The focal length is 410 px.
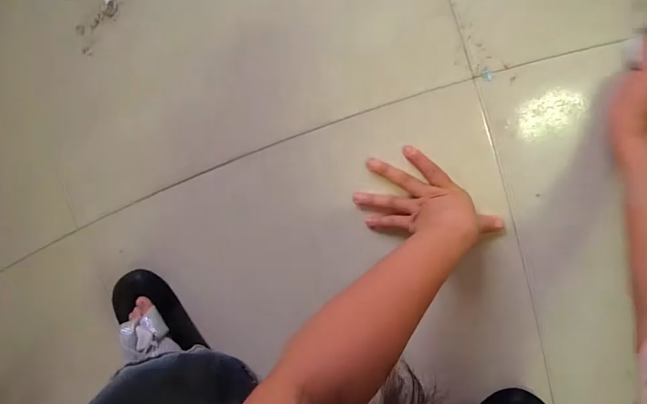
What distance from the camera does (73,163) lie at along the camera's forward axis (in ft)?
1.773

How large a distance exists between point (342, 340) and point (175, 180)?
34.4 centimetres

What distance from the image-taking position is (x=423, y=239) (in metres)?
0.340

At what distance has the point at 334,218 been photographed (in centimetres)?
47.3

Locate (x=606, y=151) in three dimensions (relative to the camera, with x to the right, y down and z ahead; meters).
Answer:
(0.311, -0.057, 0.377)

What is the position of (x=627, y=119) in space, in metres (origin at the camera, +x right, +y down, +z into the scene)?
(0.308, -0.087, 0.333)

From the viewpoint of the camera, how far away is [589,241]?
0.406 metres

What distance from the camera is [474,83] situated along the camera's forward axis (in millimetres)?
404

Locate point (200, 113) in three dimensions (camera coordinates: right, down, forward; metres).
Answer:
(-0.155, -0.105, 0.483)

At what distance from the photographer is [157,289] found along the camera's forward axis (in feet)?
1.740

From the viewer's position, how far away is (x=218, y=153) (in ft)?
1.617

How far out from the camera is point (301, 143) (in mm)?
463

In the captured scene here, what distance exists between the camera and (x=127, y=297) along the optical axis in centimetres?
53.0

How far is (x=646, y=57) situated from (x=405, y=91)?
283 millimetres
